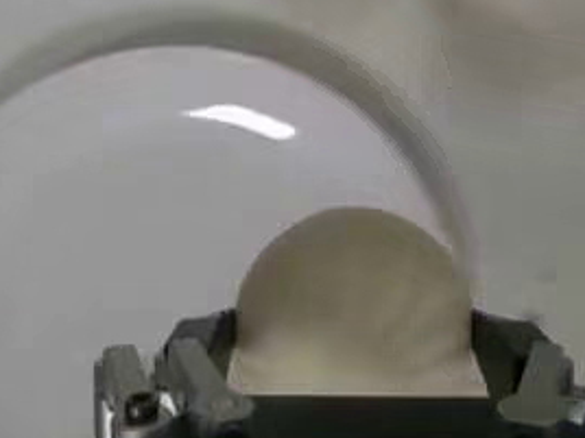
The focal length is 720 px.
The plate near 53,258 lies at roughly 16.8 in from the camera.
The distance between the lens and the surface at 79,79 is 15.7 in.
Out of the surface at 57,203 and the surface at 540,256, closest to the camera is the surface at 57,203.
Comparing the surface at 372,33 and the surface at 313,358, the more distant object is the surface at 372,33.
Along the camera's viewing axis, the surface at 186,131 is 16.6 in out.
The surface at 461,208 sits 18.5 in from the camera.
